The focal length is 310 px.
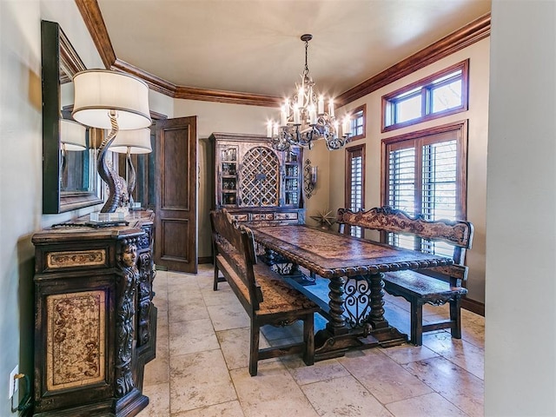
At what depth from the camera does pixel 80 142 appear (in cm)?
233

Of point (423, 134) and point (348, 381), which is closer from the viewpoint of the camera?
point (348, 381)

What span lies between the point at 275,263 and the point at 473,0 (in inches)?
140

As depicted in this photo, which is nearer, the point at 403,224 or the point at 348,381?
the point at 348,381

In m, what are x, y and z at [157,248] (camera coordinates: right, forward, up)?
(-1.88, 4.80, -0.63)

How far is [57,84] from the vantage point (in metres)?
1.76

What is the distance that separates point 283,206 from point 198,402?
3.77 metres

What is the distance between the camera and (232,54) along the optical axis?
12.4 feet

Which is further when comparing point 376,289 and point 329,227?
point 329,227

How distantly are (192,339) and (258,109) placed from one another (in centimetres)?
414

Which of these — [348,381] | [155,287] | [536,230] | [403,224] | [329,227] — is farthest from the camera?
[329,227]

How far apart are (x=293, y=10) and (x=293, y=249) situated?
220 cm

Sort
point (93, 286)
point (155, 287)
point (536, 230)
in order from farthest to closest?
1. point (155, 287)
2. point (93, 286)
3. point (536, 230)

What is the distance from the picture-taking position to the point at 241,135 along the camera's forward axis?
16.5 feet

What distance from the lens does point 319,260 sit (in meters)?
2.16

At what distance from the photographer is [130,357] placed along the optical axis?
1766mm

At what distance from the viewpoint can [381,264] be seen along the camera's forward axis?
2.08 meters

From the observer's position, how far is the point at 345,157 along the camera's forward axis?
5426 mm

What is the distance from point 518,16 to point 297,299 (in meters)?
1.95

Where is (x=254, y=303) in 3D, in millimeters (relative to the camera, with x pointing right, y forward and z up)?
(-155, 2064, -640)

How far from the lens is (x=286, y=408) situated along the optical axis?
1.73m

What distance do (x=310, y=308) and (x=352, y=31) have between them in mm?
2840

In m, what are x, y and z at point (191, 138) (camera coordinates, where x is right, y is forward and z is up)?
(-1.27, 4.51, 1.03)
